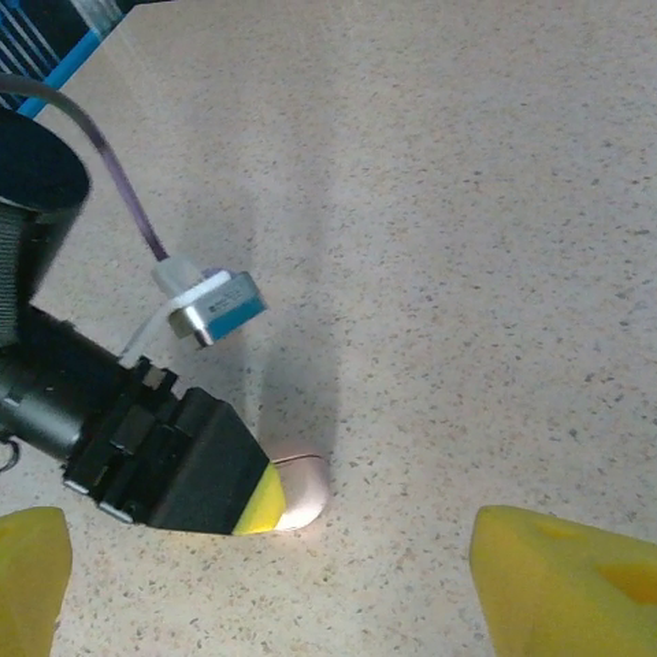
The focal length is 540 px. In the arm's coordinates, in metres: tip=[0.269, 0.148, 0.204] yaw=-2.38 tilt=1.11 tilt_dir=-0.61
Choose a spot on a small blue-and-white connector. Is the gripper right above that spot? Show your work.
Small blue-and-white connector: pixel (215, 305)
Spot straight below the gripper: (429, 640)
Error right in the image ~ -0.063 m
Error up in the image ~ 0.136 m
Image right, in the arm's axes = (cos(yaw), sin(yaw)) = (cos(-2.38), sin(-2.38)) = (-0.724, -0.690)
Image up, in the arm's axes = (-sin(yaw), cos(yaw)) = (0.690, -0.724)
Move = error right * image right + error up * image up = -0.063 * (-0.724, -0.690) + 0.136 * (0.690, -0.724) = (0.139, -0.055) m
Target = tip + move = (0.269, 0.148) + (0.139, -0.055) = (0.408, 0.093) m
Length of the move = sqrt(0.139**2 + (-0.055)**2) = 0.149 m
Lined up (within 0.02 m)? 0.149 >= 0.02, so no
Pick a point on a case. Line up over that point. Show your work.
Case: pixel (303, 482)
Spot straight below the gripper: (429, 640)
Error right in the image ~ -0.051 m
Error up in the image ~ 0.074 m
Image right, in the arm's axes = (cos(yaw), sin(yaw)) = (cos(-2.38), sin(-2.38)) = (-0.724, -0.690)
Image up, in the arm's axes = (-sin(yaw), cos(yaw)) = (0.690, -0.724)
Move = error right * image right + error up * image up = -0.051 * (-0.724, -0.690) + 0.074 * (0.690, -0.724) = (0.088, -0.018) m
Target = tip + move = (0.269, 0.148) + (0.088, -0.018) = (0.357, 0.130) m
Length of the move = sqrt(0.088**2 + (-0.018)**2) = 0.090 m
Lined up before the move (within 0.02 m)? 0.090 >= 0.02, so no
